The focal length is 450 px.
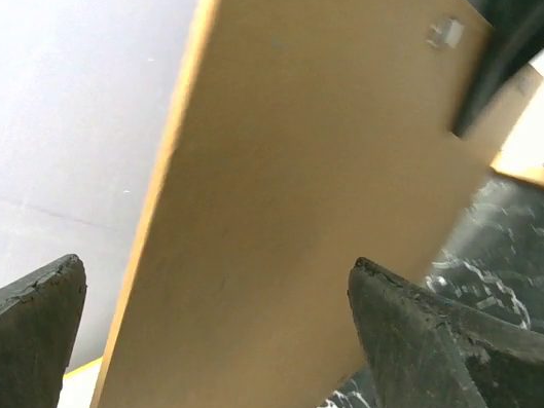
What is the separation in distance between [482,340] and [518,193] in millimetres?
434

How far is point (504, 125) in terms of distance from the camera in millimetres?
320

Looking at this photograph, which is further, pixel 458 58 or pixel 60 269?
pixel 458 58

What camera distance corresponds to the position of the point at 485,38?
0.19 metres

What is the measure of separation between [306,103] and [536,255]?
15.99 inches

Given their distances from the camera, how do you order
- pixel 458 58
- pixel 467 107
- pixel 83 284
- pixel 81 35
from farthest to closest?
pixel 81 35 > pixel 467 107 > pixel 458 58 > pixel 83 284

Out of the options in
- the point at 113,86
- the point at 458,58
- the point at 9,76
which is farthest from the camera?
the point at 113,86

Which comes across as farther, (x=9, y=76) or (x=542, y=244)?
(x=9, y=76)

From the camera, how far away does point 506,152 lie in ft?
1.57

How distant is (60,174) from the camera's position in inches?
22.10

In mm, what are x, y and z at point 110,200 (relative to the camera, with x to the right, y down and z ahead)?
(-238, -5, 632)

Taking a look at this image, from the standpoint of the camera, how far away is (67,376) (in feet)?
1.97

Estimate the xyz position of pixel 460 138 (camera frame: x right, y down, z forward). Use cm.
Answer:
(9.2, -3.2, 23.1)

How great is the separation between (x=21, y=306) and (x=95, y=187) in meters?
0.55

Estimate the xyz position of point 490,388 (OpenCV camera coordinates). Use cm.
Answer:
(3.5, 3.0, 7.5)

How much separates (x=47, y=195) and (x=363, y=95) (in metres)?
0.52

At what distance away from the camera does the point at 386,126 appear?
17.0cm

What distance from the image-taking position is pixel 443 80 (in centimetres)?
18.6

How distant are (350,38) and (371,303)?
0.07 meters

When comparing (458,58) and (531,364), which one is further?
(458,58)

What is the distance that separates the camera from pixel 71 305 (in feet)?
0.42

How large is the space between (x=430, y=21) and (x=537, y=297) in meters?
0.38

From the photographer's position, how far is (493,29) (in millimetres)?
187
